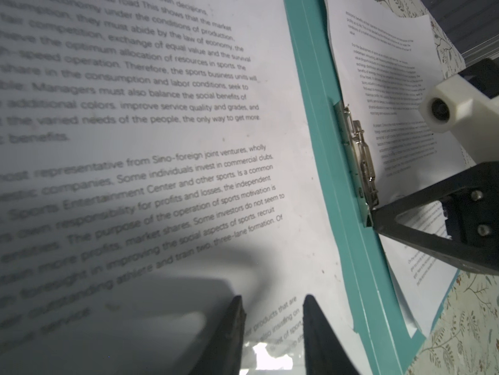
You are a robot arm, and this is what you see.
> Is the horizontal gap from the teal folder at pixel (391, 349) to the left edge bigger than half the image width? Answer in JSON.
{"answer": "yes"}
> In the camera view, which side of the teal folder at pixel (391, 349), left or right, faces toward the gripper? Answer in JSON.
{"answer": "left"}
